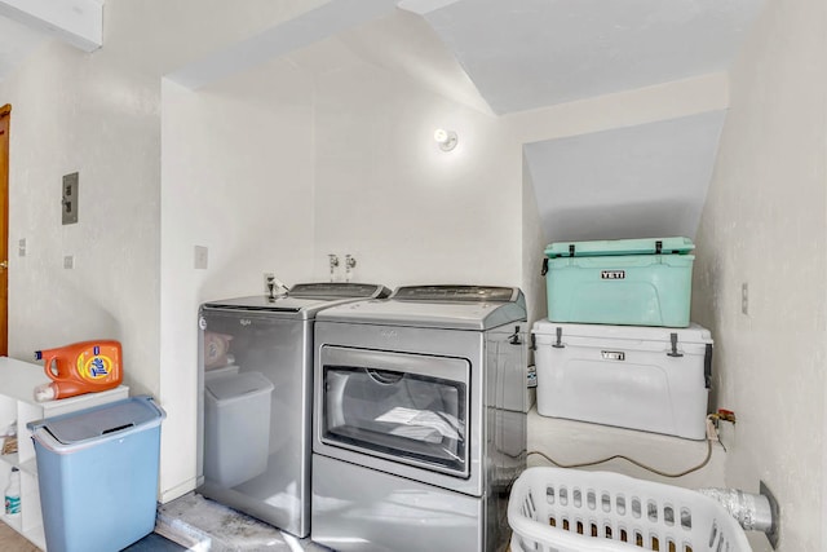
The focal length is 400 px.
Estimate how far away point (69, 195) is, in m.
2.412
